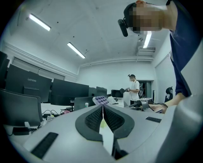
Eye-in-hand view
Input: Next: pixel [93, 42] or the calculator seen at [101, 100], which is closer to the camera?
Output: The calculator seen at [101, 100]
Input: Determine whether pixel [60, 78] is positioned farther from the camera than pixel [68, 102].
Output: Yes
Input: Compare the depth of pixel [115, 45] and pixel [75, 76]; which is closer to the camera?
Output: Pixel [115, 45]
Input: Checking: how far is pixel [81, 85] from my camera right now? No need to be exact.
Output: 3 ft
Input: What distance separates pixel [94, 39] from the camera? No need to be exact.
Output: 6 ft
